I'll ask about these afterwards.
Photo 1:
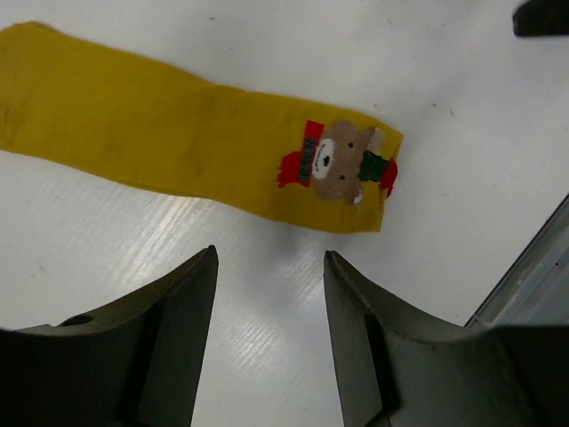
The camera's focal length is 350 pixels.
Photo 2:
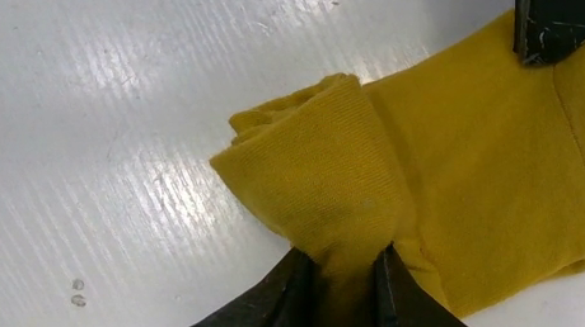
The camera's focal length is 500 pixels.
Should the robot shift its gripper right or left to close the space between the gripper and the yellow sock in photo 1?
left

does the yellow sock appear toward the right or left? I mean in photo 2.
right

